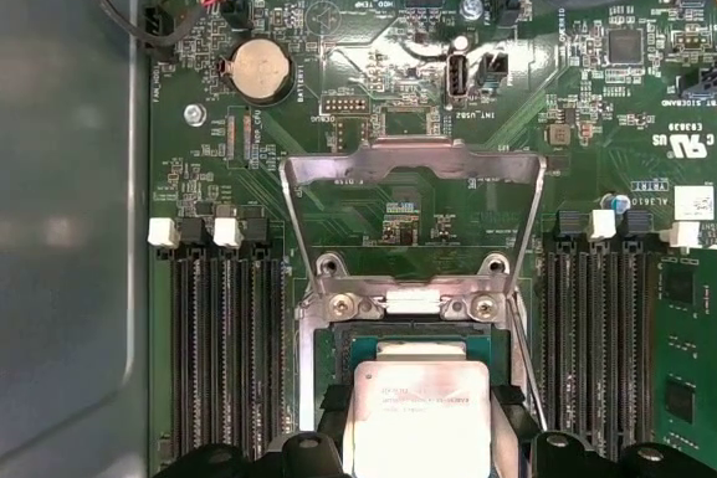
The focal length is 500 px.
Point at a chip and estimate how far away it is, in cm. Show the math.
Pixel: (625, 42)
Opposite edges: (625, 29), (625, 63)
Span in the image = 63 - 29 = 34 px
Physical span ≈ 1.2 cm
Distance = focal length * physical span / span in the image = 500 * 1.2 / 34 = 17.6 cm
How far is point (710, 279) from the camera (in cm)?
13.5
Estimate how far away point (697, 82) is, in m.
0.160
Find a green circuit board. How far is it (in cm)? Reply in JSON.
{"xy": [587, 94], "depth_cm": 16.5}
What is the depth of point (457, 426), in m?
0.153
